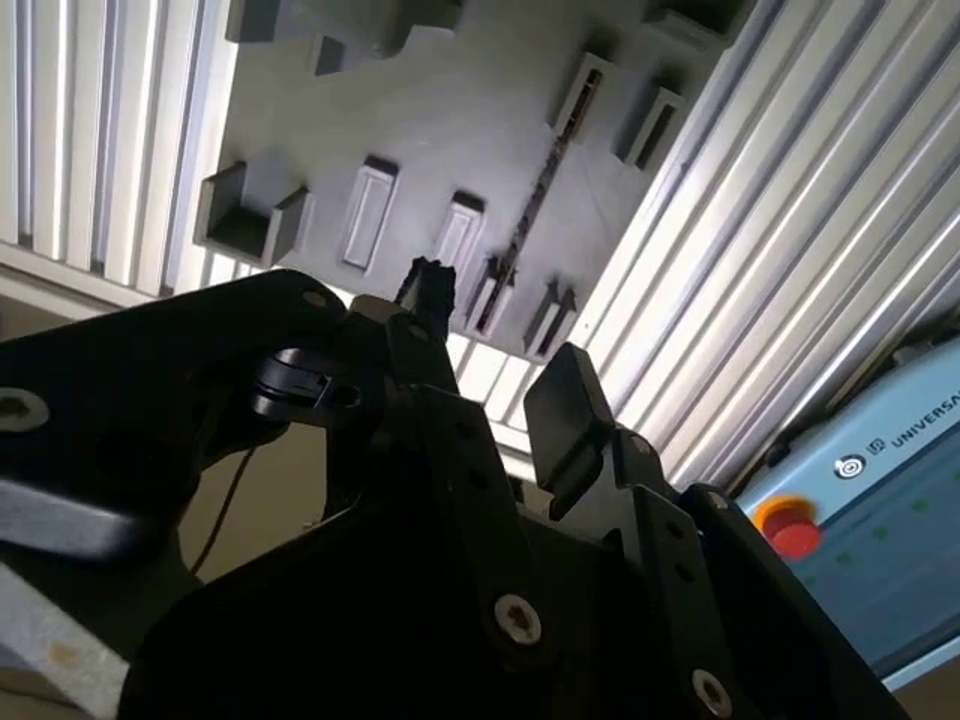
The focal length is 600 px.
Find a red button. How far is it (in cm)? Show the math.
Location: (791, 531)
Edges: (776, 510), (806, 553)
Size in the image = sqrt((806 - 776)**2 + (553 - 510)**2) = 52 px
Real size ~ 2.9 cm
Depth = focal length * real size / size in the image = 600 * 2.9 / 52 = 33.5 cm
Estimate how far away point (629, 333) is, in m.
0.344
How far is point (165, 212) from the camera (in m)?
0.321
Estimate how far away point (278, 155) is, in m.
0.296
